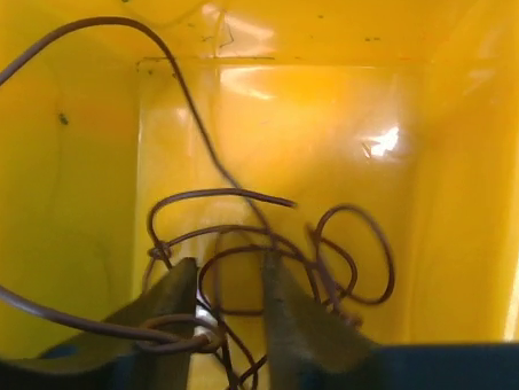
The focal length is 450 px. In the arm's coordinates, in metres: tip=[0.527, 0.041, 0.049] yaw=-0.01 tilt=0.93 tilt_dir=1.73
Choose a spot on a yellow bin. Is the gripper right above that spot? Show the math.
Yellow bin: pixel (392, 73)
Spot straight below the gripper: (235, 266)
Error right in the image ≈ 0.053 m
Error up in the image ≈ 0.062 m
Image right, in the arm's axes = (cos(yaw), sin(yaw)) = (cos(-0.01), sin(-0.01)) = (1.000, -0.010)
Image up, in the arm's axes = (-sin(yaw), cos(yaw)) = (0.010, 1.000)
Move = error right · image right + error up · image up = 0.053 · (1.000, -0.010) + 0.062 · (0.010, 1.000) = (0.054, 0.061) m
Target = tip + move = (0.527, 0.041) + (0.054, 0.061) = (0.581, 0.102) m
Length of the move = √(0.054² + 0.061²) = 0.081 m
Lined up (within 0.02 m)? 0.081 ≥ 0.02, so no
